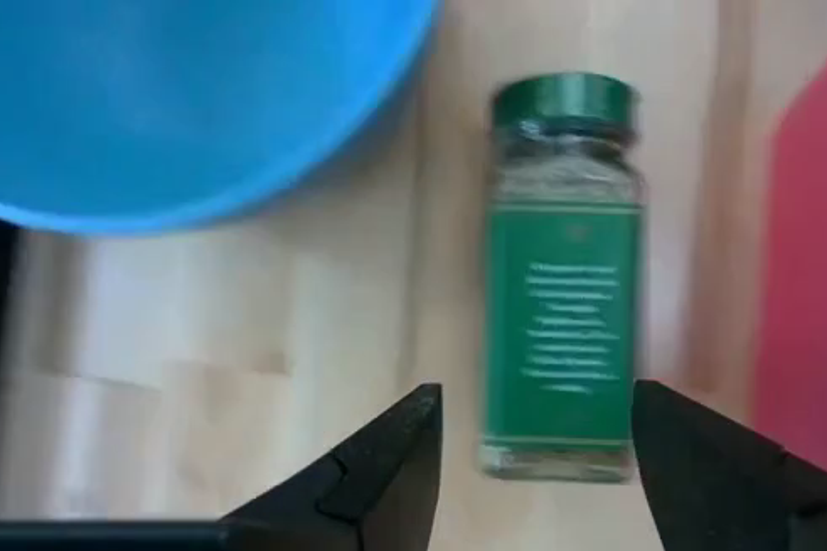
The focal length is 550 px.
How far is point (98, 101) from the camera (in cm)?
15.9
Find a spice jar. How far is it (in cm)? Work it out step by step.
Position in the image: (561, 277)
Edge pixels: (553, 479), (569, 73)
Apparent size = sqrt((569 - 553)^2 + (479 - 73)^2) = 406 px
Physical size: about 10.4 cm
Depth = focal length * physical size / apparent size = 550 * 10.4 / 406 = 14.1 cm
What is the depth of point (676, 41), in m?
0.180
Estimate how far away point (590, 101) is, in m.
0.140
